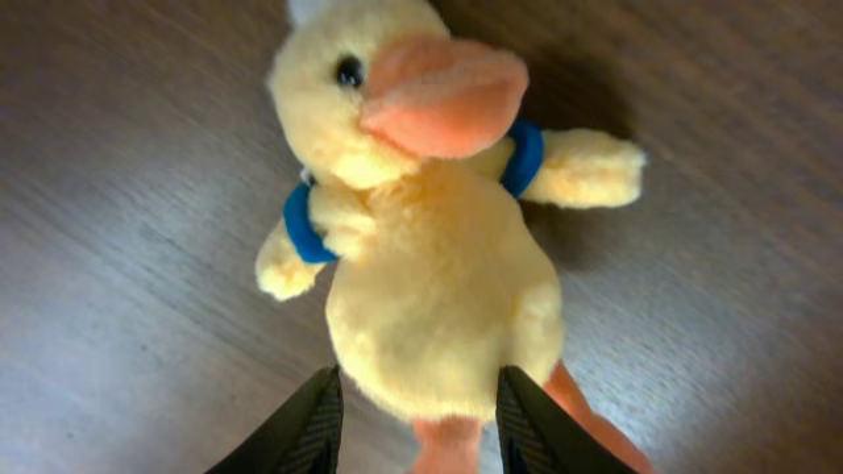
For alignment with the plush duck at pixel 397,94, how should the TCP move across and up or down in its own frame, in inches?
Left by 0.2 inches; up by 2.4 inches.
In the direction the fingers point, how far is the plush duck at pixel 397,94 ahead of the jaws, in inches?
Approx. 0.6 inches.
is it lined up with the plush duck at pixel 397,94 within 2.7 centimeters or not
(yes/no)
No.
